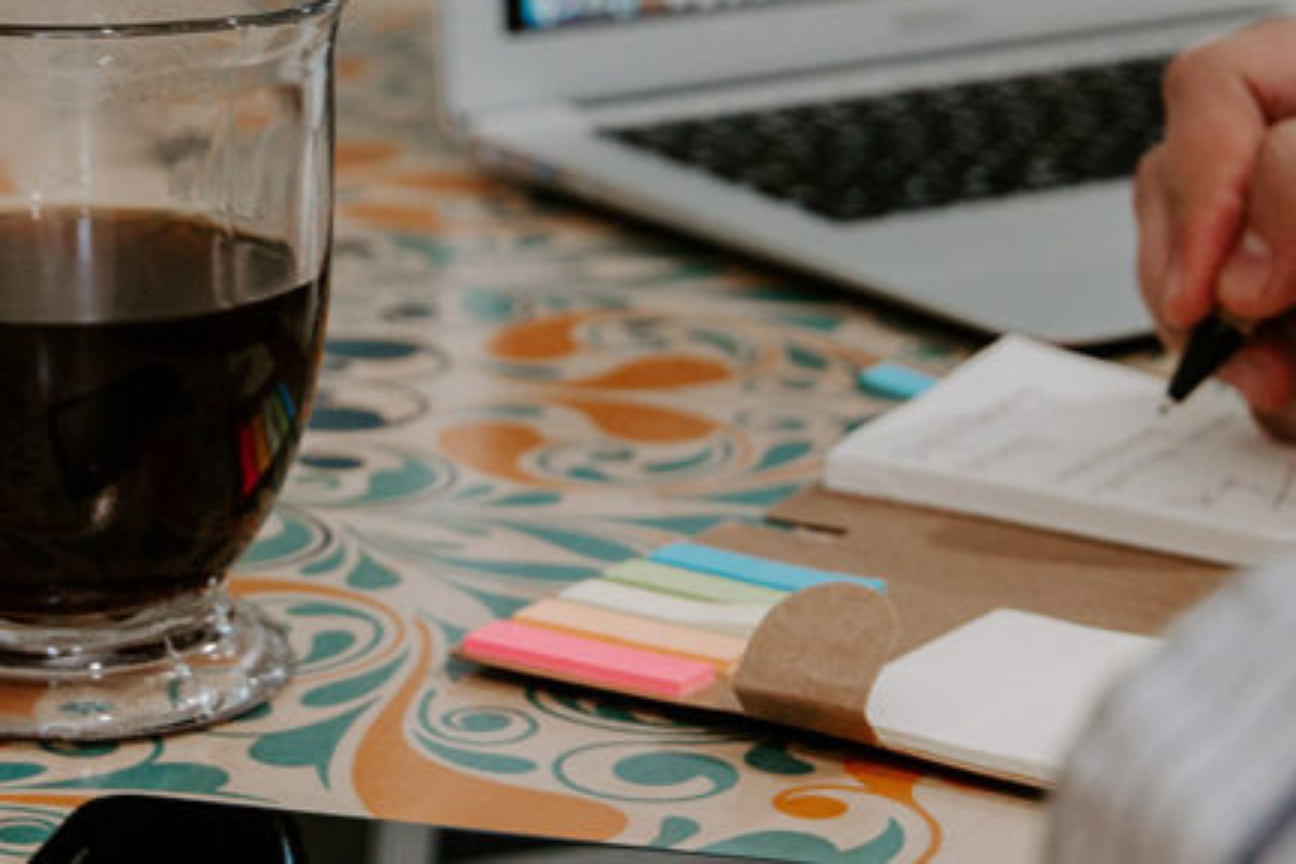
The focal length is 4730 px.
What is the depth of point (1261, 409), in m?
0.83
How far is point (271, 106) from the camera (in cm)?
73.6
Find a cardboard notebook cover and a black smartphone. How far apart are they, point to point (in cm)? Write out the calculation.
Cardboard notebook cover: at (913, 616), depth ≈ 74.1 cm
Black smartphone: at (292, 841), depth ≈ 66.0 cm
Difference across the image ≈ 9.6 cm
Depth difference = 74.1 − 66.0 = 8.1 cm
Distance = √(difference across the image² + depth difference²) = √(9.6² + 8.1²) = 12.6 cm
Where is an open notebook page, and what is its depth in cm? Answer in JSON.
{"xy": [1117, 460], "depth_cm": 81.3}
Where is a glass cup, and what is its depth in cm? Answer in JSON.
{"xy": [61, 307], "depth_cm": 71.7}
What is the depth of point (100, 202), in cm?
73.0
